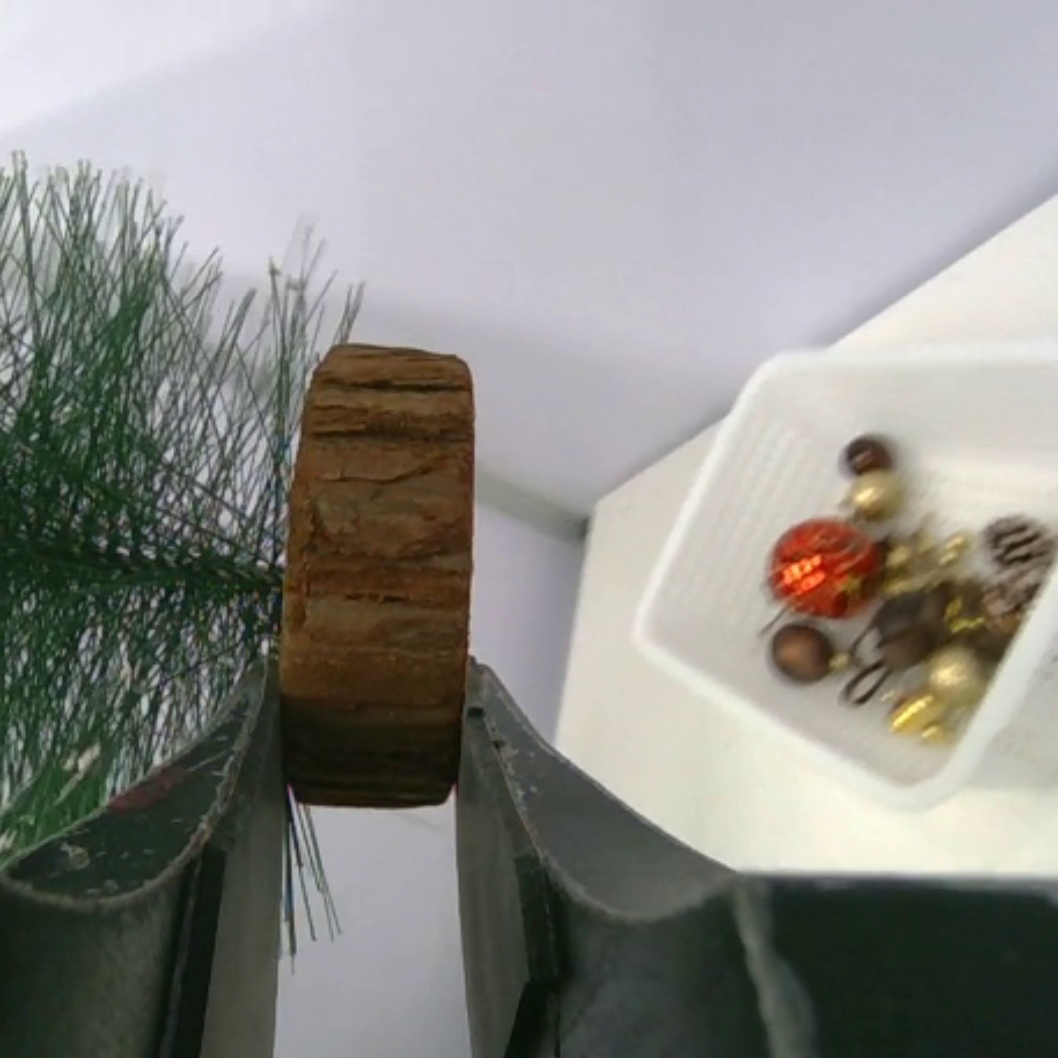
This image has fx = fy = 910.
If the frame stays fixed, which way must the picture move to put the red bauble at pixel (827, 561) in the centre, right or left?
left
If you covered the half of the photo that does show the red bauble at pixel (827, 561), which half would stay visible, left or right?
left
